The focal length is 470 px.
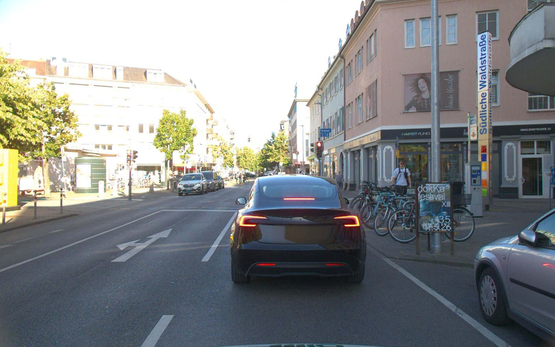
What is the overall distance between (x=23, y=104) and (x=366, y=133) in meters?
20.1

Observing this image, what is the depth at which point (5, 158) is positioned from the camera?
1899 cm

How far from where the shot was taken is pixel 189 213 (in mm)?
17449

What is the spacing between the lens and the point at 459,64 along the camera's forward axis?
85.6ft

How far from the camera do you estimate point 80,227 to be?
46.7ft

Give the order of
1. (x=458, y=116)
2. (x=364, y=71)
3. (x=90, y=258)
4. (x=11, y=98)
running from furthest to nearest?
(x=364, y=71) → (x=458, y=116) → (x=11, y=98) → (x=90, y=258)

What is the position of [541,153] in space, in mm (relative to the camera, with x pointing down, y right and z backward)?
(-855, 13822, -24897)

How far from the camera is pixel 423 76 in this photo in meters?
26.7

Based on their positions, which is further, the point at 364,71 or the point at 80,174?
the point at 80,174

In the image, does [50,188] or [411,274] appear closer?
[411,274]

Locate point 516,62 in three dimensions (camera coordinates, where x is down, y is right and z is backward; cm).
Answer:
(-225, 508, -1013)

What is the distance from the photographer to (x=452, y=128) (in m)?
26.1

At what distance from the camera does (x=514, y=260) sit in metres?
4.43

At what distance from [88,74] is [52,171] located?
43.9 meters

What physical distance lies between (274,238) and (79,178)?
34.2 metres

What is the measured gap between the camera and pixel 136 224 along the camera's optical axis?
14.3 metres

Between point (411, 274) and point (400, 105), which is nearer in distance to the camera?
point (411, 274)

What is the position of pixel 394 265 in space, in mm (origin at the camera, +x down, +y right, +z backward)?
(1471, 1845, -7648)

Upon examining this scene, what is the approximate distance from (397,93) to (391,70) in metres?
1.28

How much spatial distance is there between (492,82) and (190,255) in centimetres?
1344

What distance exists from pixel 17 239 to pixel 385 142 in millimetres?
20315

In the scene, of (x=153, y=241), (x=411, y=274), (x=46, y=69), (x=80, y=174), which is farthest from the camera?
(x=46, y=69)

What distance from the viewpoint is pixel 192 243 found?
994cm
